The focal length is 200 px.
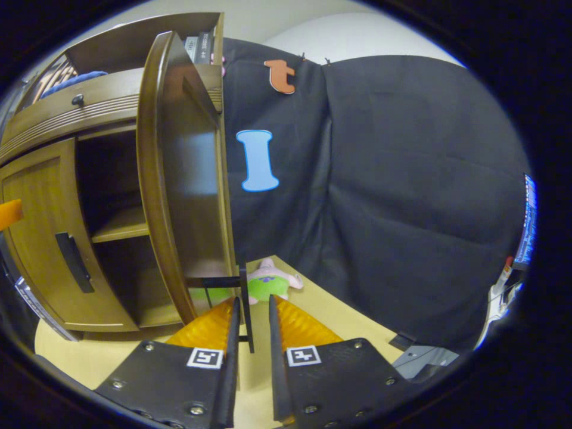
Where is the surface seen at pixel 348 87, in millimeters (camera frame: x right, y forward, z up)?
(383, 786, 773)

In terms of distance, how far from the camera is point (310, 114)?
2.897ft

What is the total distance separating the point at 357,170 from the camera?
2.832 feet

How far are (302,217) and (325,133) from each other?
1.759 feet

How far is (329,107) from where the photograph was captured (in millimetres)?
920

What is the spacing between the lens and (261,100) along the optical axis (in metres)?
0.730

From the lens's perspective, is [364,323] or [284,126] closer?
[364,323]

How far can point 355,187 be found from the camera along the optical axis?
892 mm

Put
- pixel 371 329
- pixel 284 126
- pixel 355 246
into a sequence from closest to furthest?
pixel 371 329 < pixel 284 126 < pixel 355 246

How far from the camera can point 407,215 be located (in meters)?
0.688

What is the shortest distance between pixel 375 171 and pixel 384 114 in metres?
0.320

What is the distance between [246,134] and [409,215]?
0.776m

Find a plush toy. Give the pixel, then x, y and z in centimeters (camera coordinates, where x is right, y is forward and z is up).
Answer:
[270, 285], at (-4.2, 54.7, -24.5)

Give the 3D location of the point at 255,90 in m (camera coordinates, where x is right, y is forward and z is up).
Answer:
(-0.105, 0.699, 0.652)

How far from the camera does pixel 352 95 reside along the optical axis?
783 mm

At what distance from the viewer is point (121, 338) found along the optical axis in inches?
10.18

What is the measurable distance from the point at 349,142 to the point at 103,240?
102.8cm

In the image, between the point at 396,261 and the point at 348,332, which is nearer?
the point at 348,332
